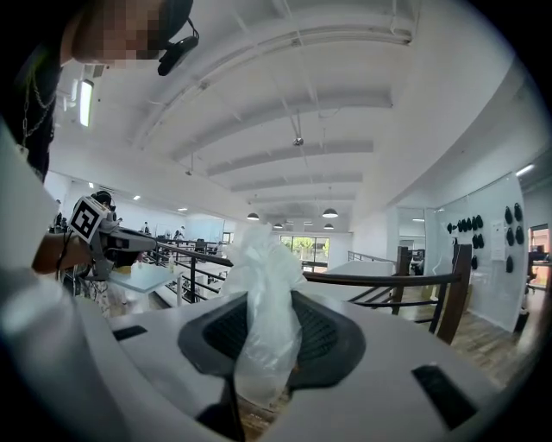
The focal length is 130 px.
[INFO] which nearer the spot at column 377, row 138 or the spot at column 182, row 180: spot at column 377, row 138
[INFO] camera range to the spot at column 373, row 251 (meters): 3.37
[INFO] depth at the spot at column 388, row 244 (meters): 2.59
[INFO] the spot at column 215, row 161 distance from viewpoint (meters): 3.85
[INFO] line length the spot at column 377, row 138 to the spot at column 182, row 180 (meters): 6.10
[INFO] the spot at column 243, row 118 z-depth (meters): 2.21
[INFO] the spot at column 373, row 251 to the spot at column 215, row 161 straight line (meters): 5.76
